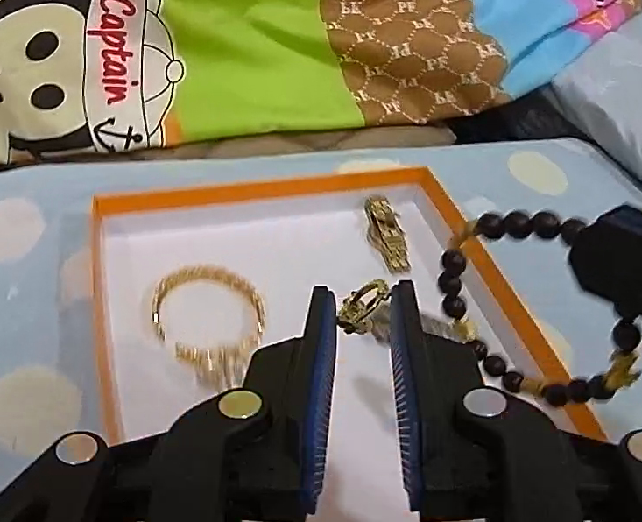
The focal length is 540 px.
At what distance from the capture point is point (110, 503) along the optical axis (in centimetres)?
7.1

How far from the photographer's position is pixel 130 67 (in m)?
0.381

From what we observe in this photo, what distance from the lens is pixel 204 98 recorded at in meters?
0.404

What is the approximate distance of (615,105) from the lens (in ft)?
1.386

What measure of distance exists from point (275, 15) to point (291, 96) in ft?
0.232

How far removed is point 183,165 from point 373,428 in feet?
0.701

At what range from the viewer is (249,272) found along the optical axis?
11.86 inches

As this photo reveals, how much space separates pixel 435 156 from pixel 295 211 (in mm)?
132

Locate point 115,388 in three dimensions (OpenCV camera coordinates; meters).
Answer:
(-0.096, 0.062, 0.236)

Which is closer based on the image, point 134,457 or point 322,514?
point 134,457

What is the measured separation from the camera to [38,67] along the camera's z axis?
32.8 centimetres

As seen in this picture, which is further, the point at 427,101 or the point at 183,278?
the point at 427,101

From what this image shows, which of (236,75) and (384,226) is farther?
(236,75)

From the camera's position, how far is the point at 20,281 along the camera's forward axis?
270mm

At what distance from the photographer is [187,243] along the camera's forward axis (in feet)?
1.007

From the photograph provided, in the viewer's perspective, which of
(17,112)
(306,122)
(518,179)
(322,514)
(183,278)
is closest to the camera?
(322,514)

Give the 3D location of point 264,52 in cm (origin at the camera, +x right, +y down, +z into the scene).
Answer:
(-4.8, -17.1, 42.1)

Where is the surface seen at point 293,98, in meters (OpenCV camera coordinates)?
(-0.023, -0.132, 0.428)

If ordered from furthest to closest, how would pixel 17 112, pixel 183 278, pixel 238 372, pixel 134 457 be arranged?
pixel 17 112 > pixel 183 278 > pixel 238 372 > pixel 134 457

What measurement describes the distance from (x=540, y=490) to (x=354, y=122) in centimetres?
40.8

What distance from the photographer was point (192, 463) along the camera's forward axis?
6.9 centimetres

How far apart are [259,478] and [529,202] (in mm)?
349

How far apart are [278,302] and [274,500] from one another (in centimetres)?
22.2
